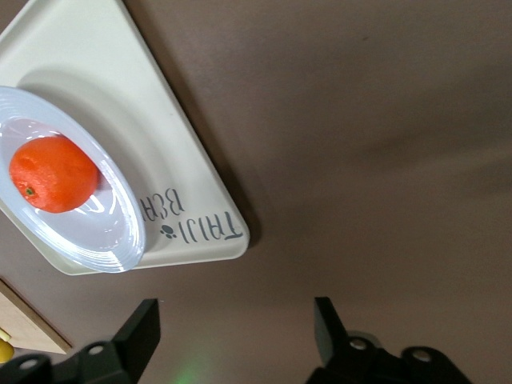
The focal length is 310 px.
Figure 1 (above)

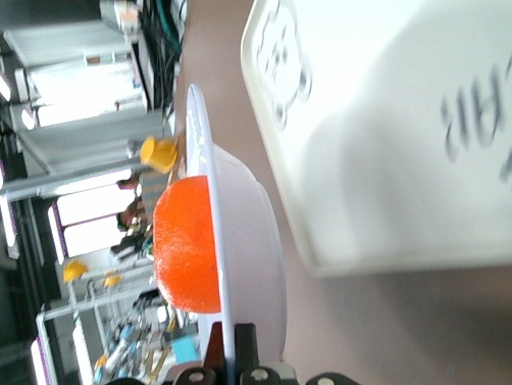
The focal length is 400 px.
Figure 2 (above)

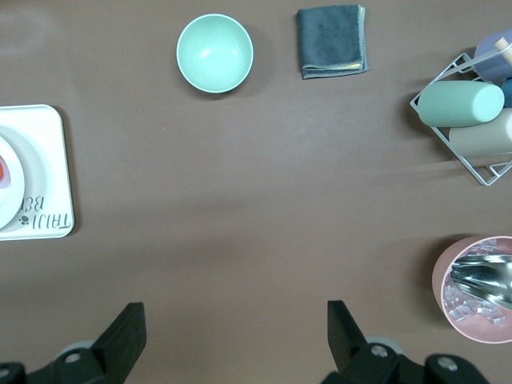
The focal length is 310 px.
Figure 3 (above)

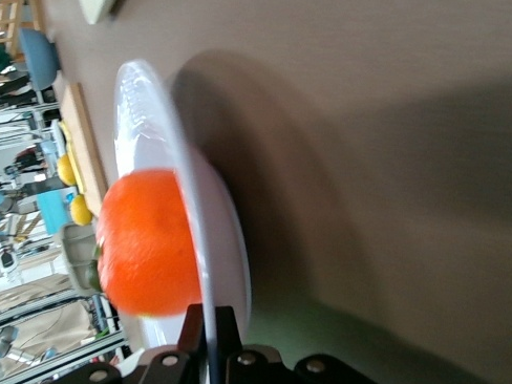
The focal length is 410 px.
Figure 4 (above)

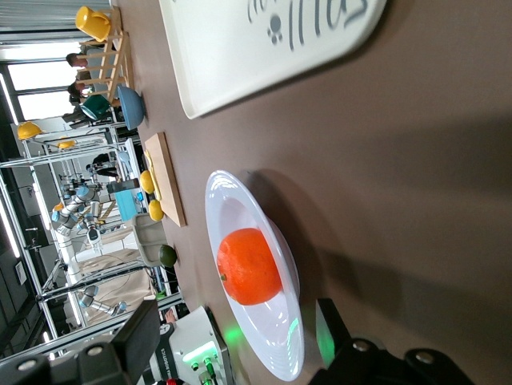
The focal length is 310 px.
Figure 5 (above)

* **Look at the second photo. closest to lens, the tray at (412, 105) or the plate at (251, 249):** The plate
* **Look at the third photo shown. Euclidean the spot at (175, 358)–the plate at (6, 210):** 46.7 cm
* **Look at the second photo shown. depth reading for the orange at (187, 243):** 17.9 cm
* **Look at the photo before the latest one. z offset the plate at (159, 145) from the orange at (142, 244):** 5.6 cm
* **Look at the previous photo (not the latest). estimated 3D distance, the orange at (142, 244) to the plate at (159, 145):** 7.5 cm
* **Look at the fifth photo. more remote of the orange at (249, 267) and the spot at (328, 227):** The orange at (249, 267)
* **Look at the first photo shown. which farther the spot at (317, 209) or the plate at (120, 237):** The plate at (120, 237)
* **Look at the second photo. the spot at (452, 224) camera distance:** 22.0 cm
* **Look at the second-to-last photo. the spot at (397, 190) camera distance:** 11.1 cm
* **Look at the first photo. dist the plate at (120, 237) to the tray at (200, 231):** 10.2 cm
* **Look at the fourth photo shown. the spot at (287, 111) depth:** 14.6 cm
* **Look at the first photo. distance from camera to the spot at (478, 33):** 15.9 cm
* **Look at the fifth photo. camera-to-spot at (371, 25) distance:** 14.4 cm
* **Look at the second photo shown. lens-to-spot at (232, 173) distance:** 17.6 cm
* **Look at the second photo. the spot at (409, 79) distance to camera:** 22.5 cm
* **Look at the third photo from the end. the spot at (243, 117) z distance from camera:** 60.6 cm
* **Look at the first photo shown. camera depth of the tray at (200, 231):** 32.3 cm
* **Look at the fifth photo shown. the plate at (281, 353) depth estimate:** 30.3 cm
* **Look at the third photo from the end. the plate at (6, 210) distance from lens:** 62.9 cm
